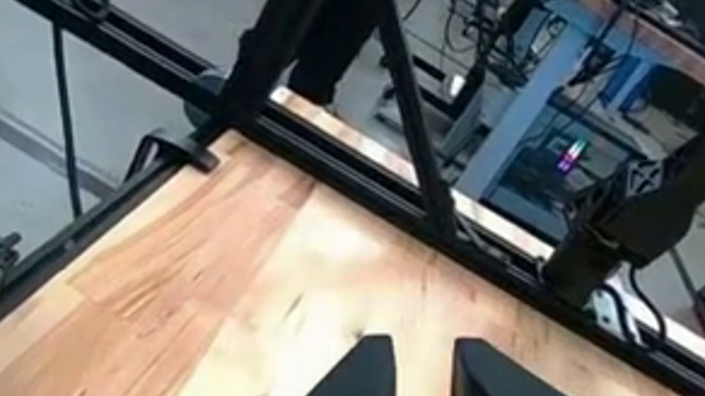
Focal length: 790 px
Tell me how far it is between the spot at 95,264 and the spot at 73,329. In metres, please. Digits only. 0.06
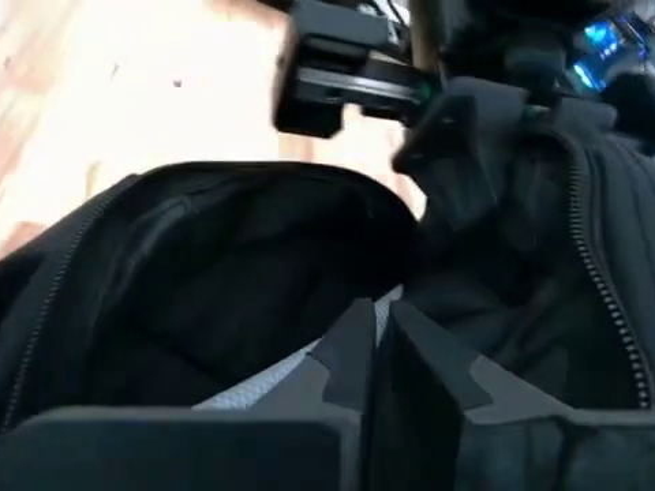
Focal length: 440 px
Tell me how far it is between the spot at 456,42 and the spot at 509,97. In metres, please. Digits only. 0.03
